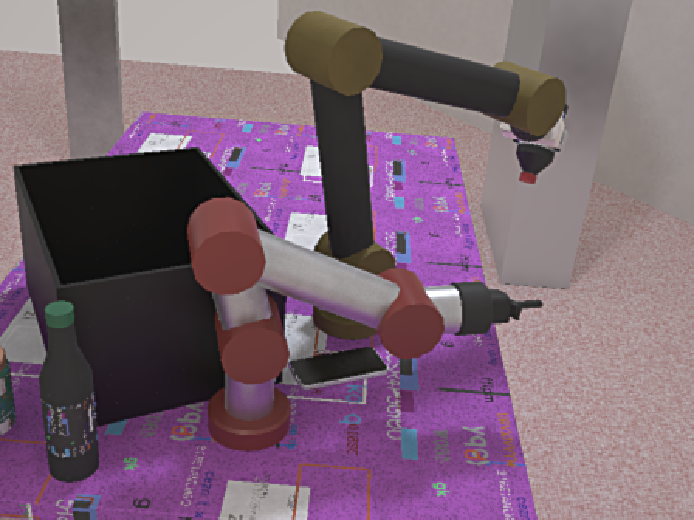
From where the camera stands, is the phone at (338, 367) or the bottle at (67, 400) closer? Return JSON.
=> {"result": "bottle"}
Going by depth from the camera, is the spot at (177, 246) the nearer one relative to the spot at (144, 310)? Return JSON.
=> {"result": false}
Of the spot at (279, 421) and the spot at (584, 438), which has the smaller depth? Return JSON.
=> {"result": "spot at (279, 421)"}
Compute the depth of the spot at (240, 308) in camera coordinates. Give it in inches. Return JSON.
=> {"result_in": 40}
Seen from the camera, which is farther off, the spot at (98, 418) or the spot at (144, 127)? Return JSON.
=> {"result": "spot at (144, 127)"}
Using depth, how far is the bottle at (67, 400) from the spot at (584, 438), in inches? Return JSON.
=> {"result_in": 73}
